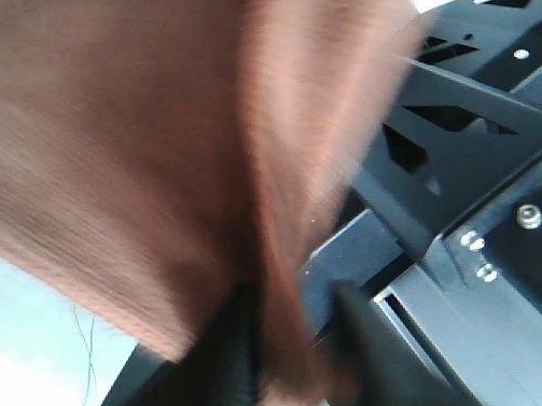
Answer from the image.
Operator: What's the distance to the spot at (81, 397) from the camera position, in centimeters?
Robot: Looks like 74.5 centimeters.
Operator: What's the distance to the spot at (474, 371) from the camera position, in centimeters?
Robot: Roughly 31.8 centimeters.
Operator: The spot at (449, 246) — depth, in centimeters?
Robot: Its depth is about 23.0 centimeters.
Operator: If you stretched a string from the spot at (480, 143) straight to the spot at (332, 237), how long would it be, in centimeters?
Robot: Around 10.1 centimeters, point to point.
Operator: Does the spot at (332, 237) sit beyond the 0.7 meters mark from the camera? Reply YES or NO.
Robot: NO.
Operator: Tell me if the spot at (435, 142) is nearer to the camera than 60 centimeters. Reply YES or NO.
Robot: YES.
